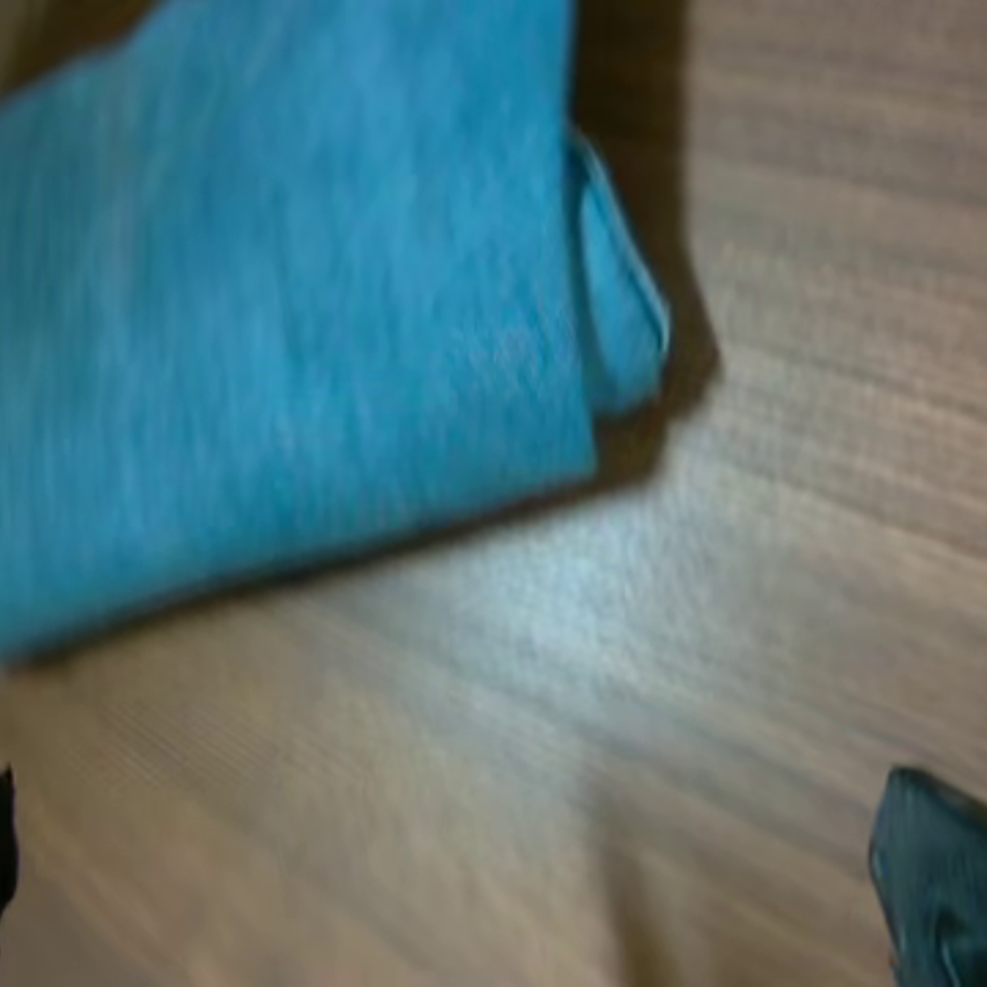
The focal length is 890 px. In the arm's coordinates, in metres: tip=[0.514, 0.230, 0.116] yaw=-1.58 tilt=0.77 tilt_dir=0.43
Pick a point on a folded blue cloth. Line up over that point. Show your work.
Folded blue cloth: pixel (231, 302)
Going straight down, the gripper lands at: (651, 752)
Gap right in the image ≈ -0.095 m
Gap up in the image ≈ 0.111 m
Image right, in the arm's axes = (cos(yaw), sin(yaw)) = (cos(-1.58), sin(-1.58)) = (-0.009, -1.000)
Image up, in the arm's axes = (-sin(yaw), cos(yaw)) = (1.000, -0.009)
Move = gap right · image right + gap up · image up = -0.095 · (-0.009, -1.000) + 0.111 · (1.000, -0.009) = (0.112, 0.094) m
Goal = tip + move = (0.514, 0.230) + (0.112, 0.094) = (0.626, 0.324) m
Distance to move = √(0.112² + 0.094²) = 0.146 m
Lined up already (within 0.02 m)? 0.146 ≥ 0.02, so no
